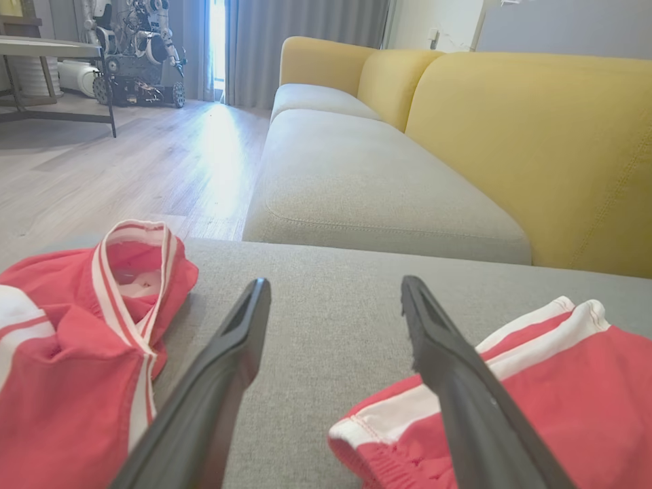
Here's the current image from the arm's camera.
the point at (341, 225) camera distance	574 mm.
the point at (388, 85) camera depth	1851 mm.
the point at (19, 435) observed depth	137 mm.
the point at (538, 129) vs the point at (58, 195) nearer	The point at (538, 129).
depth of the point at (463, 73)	1099 mm.
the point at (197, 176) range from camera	1597 mm.
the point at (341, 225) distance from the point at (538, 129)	515 mm.
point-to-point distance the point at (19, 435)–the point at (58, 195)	1412 mm.
